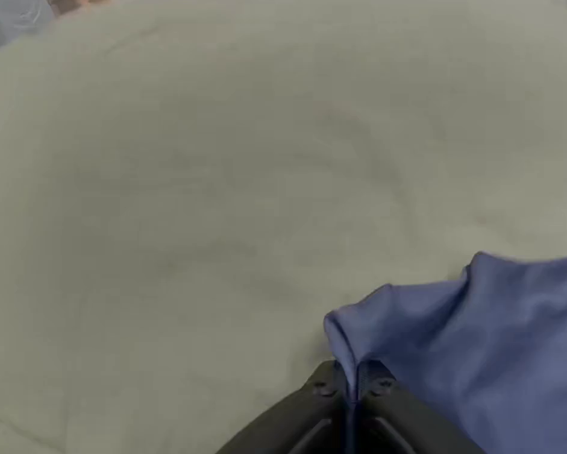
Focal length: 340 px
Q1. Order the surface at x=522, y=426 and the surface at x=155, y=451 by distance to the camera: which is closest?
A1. It's the surface at x=522, y=426.

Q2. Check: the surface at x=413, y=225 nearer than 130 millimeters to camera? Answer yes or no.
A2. No

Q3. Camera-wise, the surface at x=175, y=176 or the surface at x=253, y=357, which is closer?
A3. The surface at x=253, y=357.

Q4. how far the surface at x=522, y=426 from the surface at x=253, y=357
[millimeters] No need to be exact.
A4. approx 133 millimeters

